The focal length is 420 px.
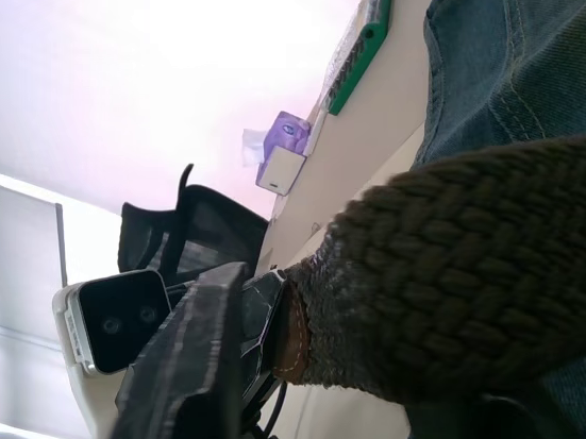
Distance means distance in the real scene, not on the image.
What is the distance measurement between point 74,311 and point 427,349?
168 mm

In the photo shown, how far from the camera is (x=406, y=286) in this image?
0.213 feet

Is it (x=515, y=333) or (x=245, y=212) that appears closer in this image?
(x=515, y=333)

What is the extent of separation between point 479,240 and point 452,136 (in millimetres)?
178

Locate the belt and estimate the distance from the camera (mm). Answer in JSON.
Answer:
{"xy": [476, 274], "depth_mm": 63}

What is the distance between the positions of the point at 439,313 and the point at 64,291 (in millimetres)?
180

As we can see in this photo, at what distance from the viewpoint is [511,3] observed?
0.727 ft

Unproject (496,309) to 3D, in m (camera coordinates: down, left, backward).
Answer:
(0.013, -0.030, -0.061)

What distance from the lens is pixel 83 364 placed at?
178 millimetres

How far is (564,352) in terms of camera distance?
0.063 meters

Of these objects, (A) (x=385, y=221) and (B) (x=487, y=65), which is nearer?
(A) (x=385, y=221)

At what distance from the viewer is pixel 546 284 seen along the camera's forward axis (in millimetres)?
62

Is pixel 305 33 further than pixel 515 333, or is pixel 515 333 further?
pixel 305 33

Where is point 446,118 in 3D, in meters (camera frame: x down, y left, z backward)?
(-0.060, -0.091, -0.250)

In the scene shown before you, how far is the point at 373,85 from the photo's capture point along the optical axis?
465 mm

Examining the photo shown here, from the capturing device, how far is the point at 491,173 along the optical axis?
0.212 ft

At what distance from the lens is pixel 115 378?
180mm

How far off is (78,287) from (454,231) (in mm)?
173
